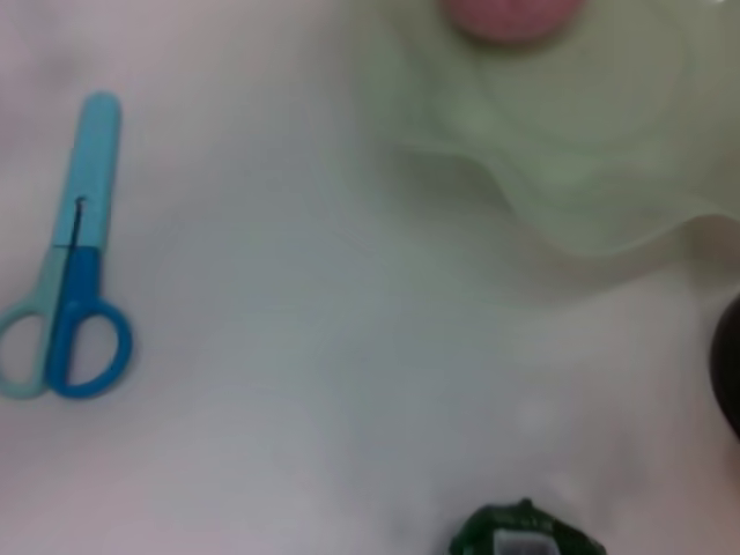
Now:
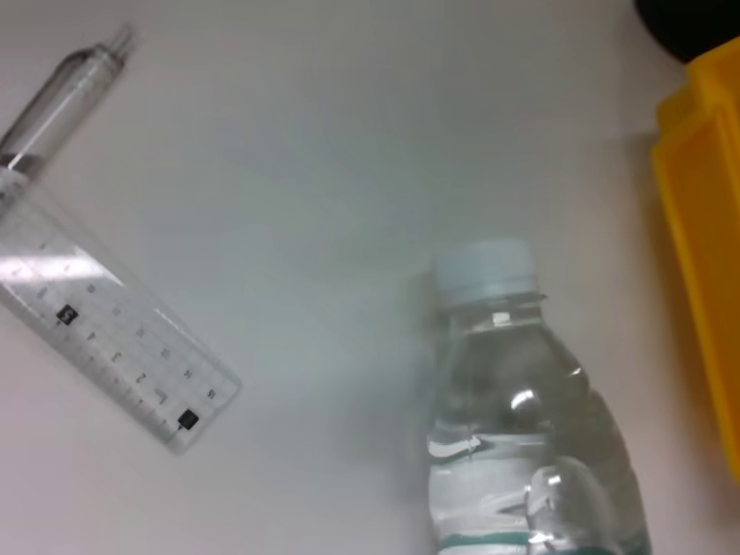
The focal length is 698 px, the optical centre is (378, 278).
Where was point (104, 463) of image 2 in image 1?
out of view
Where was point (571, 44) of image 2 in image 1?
[685, 509]
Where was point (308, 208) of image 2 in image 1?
out of view
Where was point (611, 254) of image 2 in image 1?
out of view
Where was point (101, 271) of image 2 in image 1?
out of view
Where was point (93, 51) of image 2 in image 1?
out of view
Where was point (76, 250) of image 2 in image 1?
out of view
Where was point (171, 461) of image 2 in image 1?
out of view
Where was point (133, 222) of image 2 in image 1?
out of view
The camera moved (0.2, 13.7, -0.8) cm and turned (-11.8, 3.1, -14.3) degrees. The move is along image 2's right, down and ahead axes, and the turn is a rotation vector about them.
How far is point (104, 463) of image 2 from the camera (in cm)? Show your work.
Same point in image 1: out of view, so can't triangulate
Estimated depth ≈ 22.1 cm
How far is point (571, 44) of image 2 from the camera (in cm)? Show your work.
Same point in image 1: (685, 509)
Lens distortion: small
With the camera's turn undone = (685, 509) rotated by (11.8, -3.1, 14.3) degrees = (582, 414)
Parallax in y = 414 − 44 = 370 px
Pixels from centre = 414 − 278 = 136 px
Depth = (focal length × move down − pixels from centre × move ahead) ÷ parallax = (698 × 13.7 − 136 × (-0.8)) ÷ 370 = (9562.6 − (-108.8)) ÷ 370 = 9671.4 ÷ 370 = 26.1 cm
